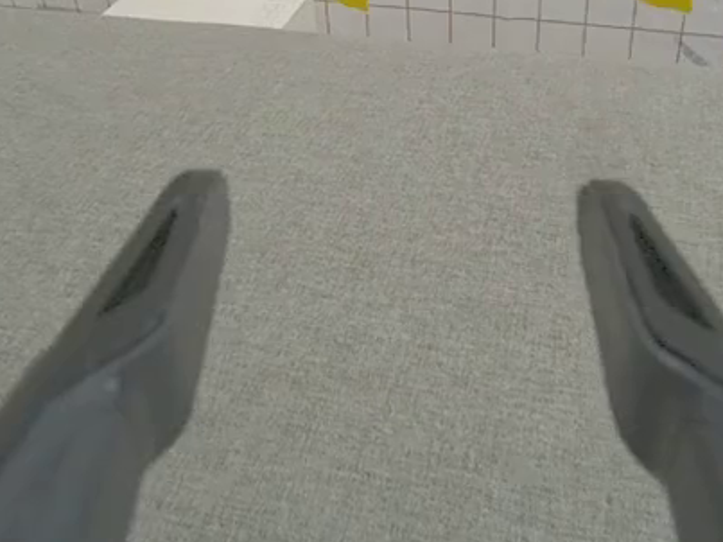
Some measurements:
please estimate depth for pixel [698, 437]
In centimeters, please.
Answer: ~7.8 cm
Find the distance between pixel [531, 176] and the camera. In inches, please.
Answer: ~13.2 in
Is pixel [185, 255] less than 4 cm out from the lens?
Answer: no
